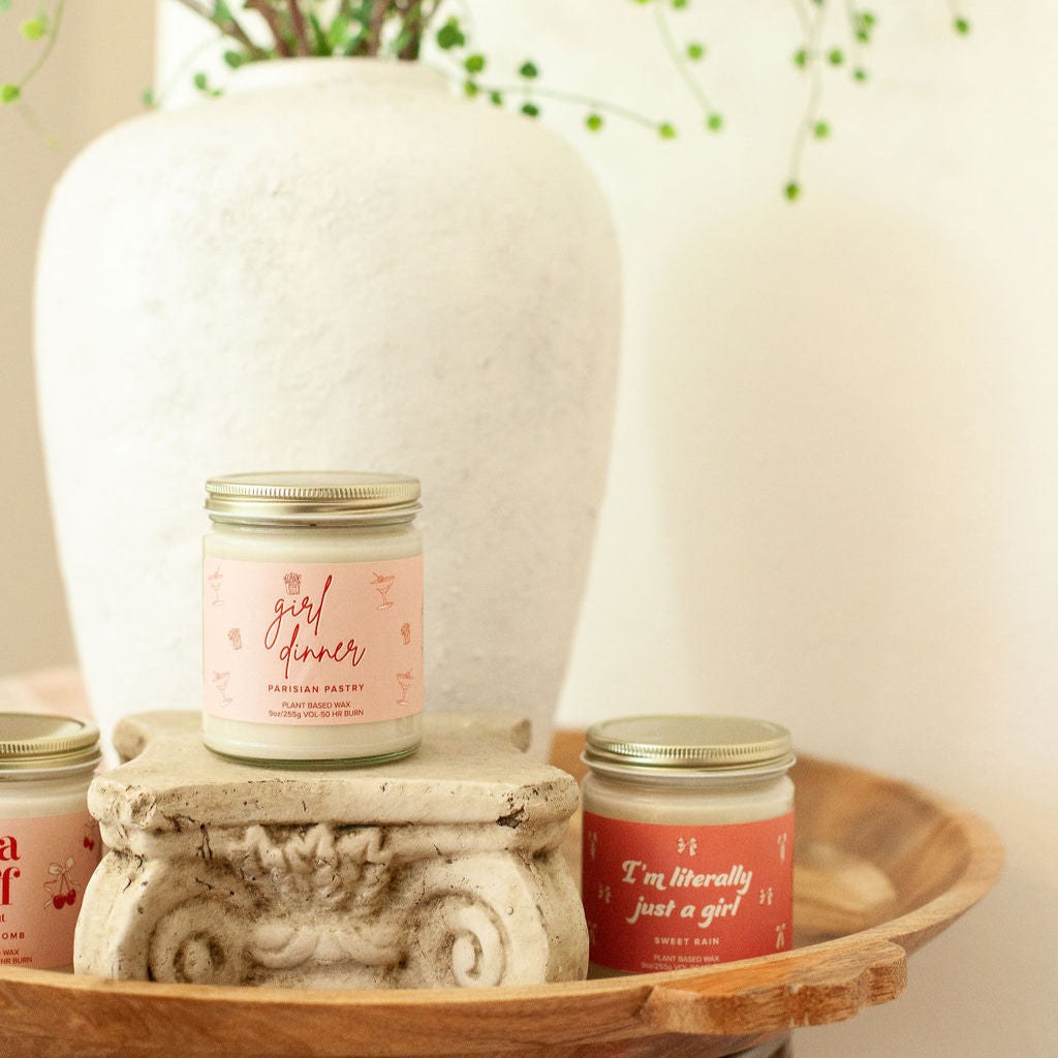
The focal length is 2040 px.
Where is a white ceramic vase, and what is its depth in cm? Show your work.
Location: (327, 361)
Endpoints: (41, 287), (608, 435)
Size in pixels = √((608 − 41)² + (435 − 287)²) = 586 px
Real size ≈ 23.4 cm
Depth = focal length × real size ÷ size in pixels = 2040 × 23.4 ÷ 586 = 81.5 cm
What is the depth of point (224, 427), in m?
0.807
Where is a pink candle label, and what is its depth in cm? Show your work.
Location: (312, 641)
Endpoints: (205, 643), (421, 641)
Size in pixels = √((421 − 205)² + (643 − 641)²) = 216 px
Real size ≈ 7.2 cm
Depth = focal length × real size ÷ size in pixels = 2040 × 7.2 ÷ 216 = 68.0 cm
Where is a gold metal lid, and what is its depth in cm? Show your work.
Location: (311, 498)
Endpoints: (206, 498), (419, 494)
Size in pixels = √((419 − 206)² + (498 − 494)²) = 213 px
Real size ≈ 7.2 cm
Depth = focal length × real size ÷ size in pixels = 2040 × 7.2 ÷ 213 = 69.0 cm
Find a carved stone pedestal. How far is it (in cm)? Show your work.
Location: (333, 865)
Endpoints: (99, 865), (565, 865)
Size in pixels = 565 − 99 = 466 px
Real size ≈ 15.3 cm
Depth = focal length × real size ÷ size in pixels = 2040 × 15.3 ÷ 466 = 67.0 cm
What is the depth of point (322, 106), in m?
0.817
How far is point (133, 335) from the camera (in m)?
0.810
